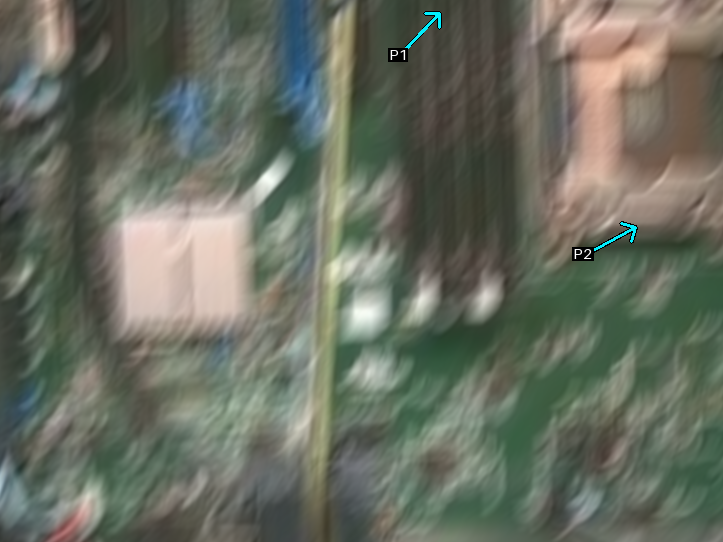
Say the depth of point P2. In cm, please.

Around 35.2 centimeters.

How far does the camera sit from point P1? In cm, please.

About 34.0 centimeters.

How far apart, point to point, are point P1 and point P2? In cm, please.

It comes to 9.8 centimeters.

